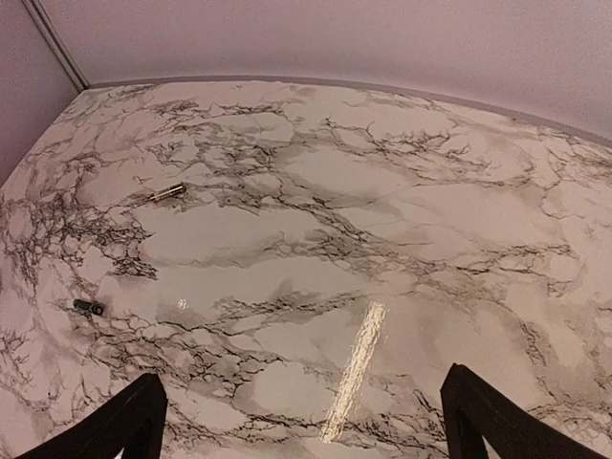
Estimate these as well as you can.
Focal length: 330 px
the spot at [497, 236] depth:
26.2 cm
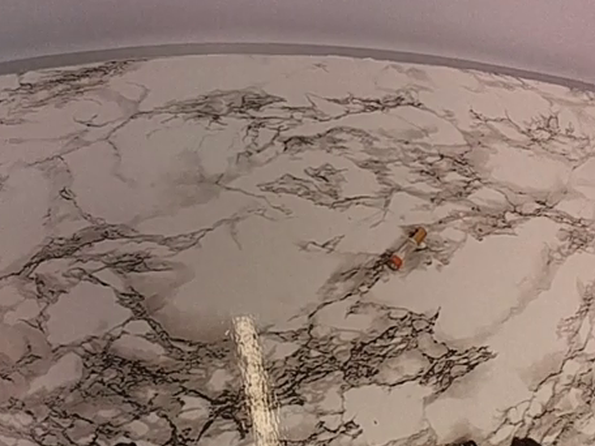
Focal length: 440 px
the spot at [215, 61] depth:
39.8 cm
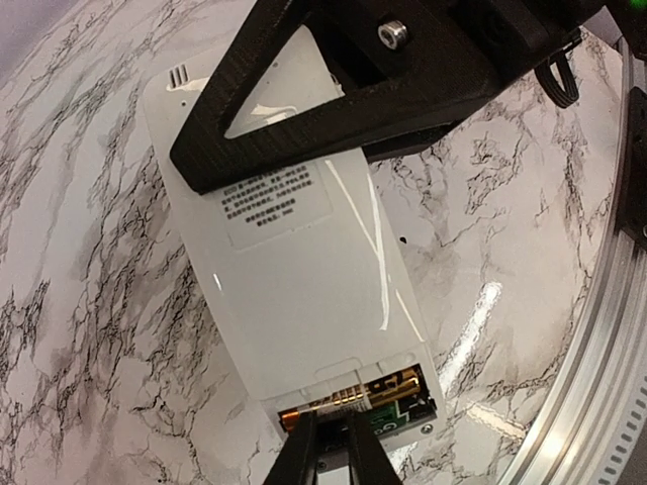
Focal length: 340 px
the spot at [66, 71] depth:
27.7 cm
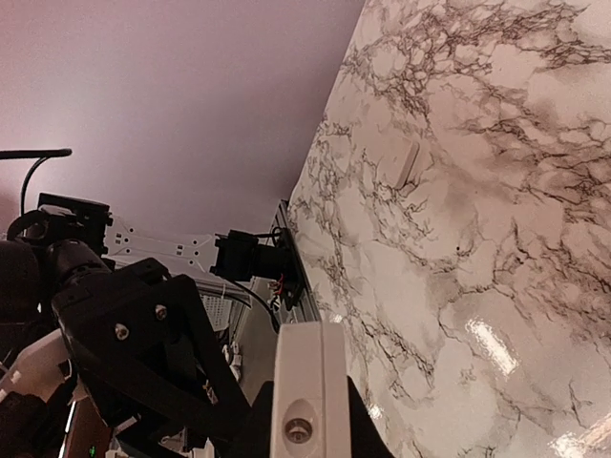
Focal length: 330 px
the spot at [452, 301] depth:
23.3 cm
